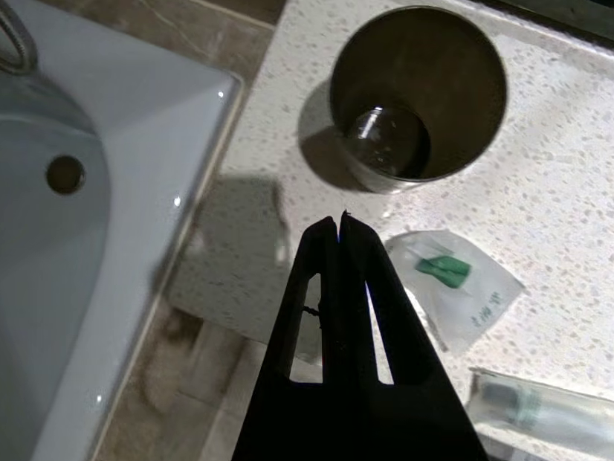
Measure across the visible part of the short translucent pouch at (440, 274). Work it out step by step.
Physical span ≈ 8.3 cm
Edge pixels: (400, 234), (492, 327)
Span in pixels = √((492 − 400)² + (327 − 234)²) = 131 px
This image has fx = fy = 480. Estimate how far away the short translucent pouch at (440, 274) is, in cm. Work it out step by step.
Depth = focal length × physical span / span in pixels = 480 × 8.3 / 131 = 30.4 cm
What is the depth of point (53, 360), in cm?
60.9
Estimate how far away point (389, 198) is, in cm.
32.0
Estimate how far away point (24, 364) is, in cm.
61.9
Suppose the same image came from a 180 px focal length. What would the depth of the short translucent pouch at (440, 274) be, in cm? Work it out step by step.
Depth = focal length × physical span / span in pixels = 180 × 8.3 / 131 = 11.4 cm
